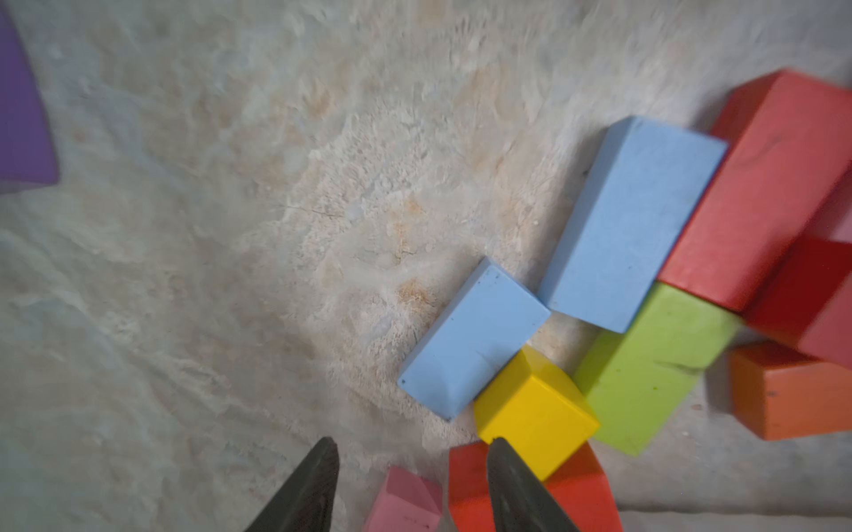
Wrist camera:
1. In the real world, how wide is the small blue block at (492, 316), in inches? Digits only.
1.2
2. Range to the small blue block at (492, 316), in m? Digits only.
0.107
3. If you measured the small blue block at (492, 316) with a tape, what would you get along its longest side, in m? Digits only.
0.058
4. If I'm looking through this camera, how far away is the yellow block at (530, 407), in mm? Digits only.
99
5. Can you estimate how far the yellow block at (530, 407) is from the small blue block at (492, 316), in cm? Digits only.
3.0
